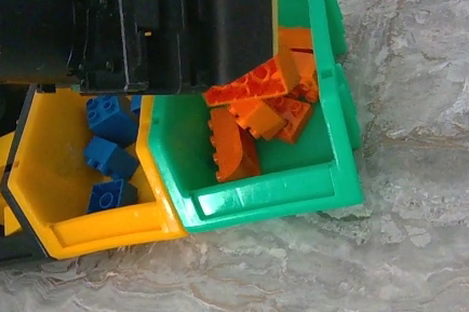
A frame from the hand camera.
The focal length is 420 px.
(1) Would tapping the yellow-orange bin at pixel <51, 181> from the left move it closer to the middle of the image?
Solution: yes
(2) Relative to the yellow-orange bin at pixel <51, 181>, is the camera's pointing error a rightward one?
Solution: yes
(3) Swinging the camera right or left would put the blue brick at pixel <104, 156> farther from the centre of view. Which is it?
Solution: right
